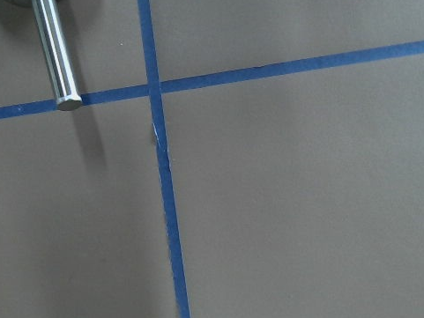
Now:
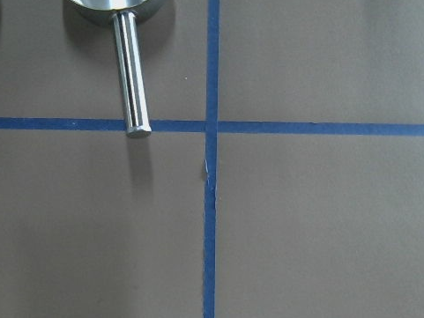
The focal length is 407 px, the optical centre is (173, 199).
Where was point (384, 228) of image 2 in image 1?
[350, 163]
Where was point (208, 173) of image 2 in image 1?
[158, 137]
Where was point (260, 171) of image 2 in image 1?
[210, 125]
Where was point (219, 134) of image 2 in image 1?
[163, 95]
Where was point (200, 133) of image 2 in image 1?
[144, 97]
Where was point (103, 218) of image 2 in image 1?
[62, 198]
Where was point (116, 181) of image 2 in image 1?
[69, 159]
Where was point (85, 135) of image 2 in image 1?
[31, 118]
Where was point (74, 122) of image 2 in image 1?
[19, 107]
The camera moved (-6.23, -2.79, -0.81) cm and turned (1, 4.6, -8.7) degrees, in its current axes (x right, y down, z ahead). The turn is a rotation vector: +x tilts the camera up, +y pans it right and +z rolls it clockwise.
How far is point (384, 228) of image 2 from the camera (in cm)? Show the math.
Match in image 1: (350, 163)
Lens distortion: small
With the camera's turn undone = (350, 163) rotated by (-1, -4.6, 8.7) degrees = (315, 195)
Shift in x = 315 - 384 = -69 px
Pixels from centre = 315 - 173 = 142 px
Depth = (focal length * move right - pixels from centre * move ahead) / shift = (407 * (-6.23) - 142 * (-0.81)) / (-69) = (-2535.61 - (-115.02)) / (-69) = -2420.59 / (-69) = 35.1 cm
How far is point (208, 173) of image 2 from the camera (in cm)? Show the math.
Match in image 1: (158, 137)
Lens distortion: small
With the camera's turn undone = (158, 137) rotated by (-1, -4.6, 8.7) degrees = (134, 140)
Shift in x = 134 - 208 = -74 px
Pixels from centre = 134 - 173 = -39 px
Depth = (focal length * move right - pixels from centre * move ahead) / shift = (407 * (-6.23) - (-39) * (-0.81)) / (-74) = (-2535.61 - 31.59) / (-74) = -2567.2 / (-74) = 34.7 cm
